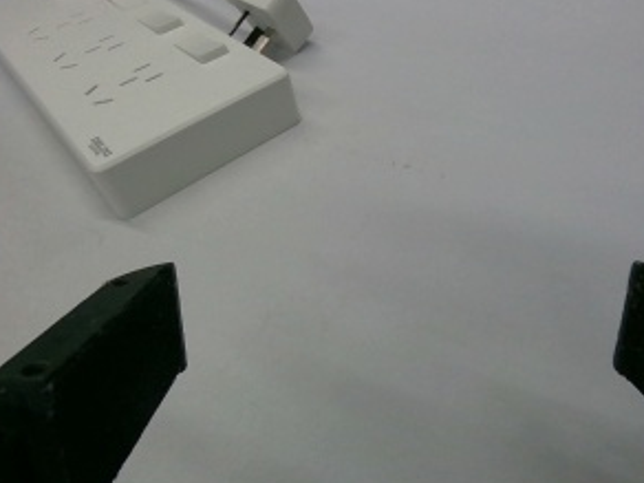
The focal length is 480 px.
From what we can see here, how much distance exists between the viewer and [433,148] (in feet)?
0.622

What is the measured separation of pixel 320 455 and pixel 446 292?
6.0 cm

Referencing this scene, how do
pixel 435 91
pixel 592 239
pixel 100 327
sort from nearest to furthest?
pixel 100 327 < pixel 592 239 < pixel 435 91

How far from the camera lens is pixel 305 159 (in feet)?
0.646

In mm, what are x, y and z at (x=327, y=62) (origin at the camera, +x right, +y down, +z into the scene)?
(3, -91, 246)

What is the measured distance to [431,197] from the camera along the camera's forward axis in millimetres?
172

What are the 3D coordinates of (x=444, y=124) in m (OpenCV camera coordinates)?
(0.051, -0.049, 0.199)

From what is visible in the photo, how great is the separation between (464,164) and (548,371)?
0.284 feet

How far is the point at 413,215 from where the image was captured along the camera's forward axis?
0.551 ft

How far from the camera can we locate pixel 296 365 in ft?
0.449

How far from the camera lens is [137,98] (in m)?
0.200

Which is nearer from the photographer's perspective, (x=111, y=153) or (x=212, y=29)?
(x=111, y=153)

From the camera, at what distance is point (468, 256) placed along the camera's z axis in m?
0.152

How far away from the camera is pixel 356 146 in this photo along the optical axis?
198 mm

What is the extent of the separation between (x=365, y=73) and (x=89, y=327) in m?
0.198

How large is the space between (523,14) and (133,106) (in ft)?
0.667

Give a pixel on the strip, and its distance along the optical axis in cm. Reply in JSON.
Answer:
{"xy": [135, 89], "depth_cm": 20.5}

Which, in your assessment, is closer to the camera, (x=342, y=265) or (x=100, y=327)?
(x=100, y=327)
